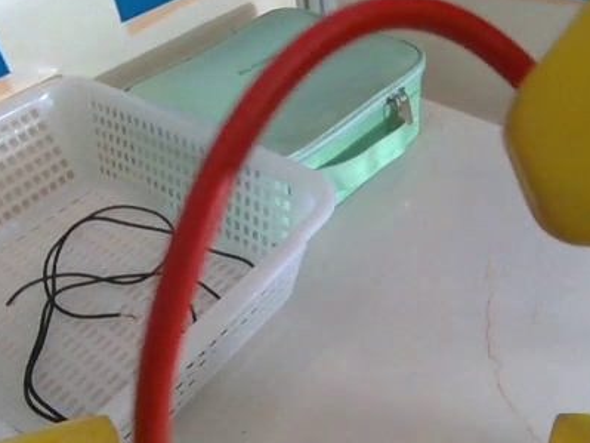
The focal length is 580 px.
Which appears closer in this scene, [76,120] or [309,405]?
[309,405]

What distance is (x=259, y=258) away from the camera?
49.7 centimetres

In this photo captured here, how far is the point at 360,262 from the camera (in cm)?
50.1

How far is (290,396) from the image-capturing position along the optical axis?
1.357ft

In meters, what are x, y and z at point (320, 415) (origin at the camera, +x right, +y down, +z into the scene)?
(0.018, 0.134, 0.399)

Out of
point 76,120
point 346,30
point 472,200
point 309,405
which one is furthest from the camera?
point 76,120

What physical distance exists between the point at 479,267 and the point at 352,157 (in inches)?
5.80

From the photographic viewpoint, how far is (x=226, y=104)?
1.777ft

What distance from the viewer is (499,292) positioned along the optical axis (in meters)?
0.461

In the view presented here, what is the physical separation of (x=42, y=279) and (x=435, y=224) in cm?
34.8

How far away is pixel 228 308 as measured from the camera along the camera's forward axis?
1.131 feet

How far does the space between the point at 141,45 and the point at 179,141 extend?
19.4cm

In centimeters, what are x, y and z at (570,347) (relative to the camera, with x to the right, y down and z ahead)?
(20.3, 9.3, 41.7)

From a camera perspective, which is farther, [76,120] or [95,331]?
[76,120]

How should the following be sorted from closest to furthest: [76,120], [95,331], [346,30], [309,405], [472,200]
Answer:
1. [346,30]
2. [309,405]
3. [95,331]
4. [472,200]
5. [76,120]

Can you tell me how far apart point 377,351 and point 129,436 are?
18.4cm

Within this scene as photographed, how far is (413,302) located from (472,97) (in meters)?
0.353

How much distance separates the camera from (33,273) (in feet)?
1.710

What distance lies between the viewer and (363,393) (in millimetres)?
408

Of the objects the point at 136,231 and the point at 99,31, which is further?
the point at 99,31

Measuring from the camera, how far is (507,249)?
49.4 centimetres

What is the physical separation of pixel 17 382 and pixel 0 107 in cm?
25.7

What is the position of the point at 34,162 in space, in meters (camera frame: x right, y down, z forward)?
(-0.251, -0.057, 0.573)
